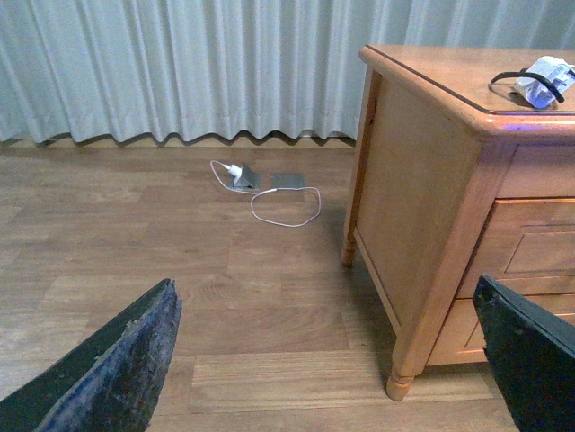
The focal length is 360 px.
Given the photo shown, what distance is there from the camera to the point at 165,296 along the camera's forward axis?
92 millimetres

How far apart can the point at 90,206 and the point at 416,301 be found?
1099mm

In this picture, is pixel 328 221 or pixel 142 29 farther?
pixel 142 29

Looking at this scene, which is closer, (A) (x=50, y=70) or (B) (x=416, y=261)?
(B) (x=416, y=261)

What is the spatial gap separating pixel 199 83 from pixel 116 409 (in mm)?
1605

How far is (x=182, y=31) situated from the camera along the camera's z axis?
1.39 meters

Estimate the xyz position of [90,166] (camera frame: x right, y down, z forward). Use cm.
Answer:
(-80.6, -22.2, 145.9)

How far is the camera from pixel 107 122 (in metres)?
1.57

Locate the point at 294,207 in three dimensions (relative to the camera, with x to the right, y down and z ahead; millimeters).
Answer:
(24, -47, 1228)

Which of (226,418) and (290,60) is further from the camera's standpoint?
(290,60)

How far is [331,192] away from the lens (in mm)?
1326

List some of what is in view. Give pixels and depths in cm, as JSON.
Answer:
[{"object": "nightstand", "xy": [422, 207], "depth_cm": 48.0}, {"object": "floor", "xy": [181, 271], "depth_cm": 93.2}]

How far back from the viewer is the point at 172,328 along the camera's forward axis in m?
0.10

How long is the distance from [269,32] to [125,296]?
3.759 ft

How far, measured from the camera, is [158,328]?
88mm

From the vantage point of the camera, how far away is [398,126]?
56.3 centimetres

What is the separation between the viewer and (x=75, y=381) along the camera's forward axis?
63mm

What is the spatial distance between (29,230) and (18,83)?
747mm
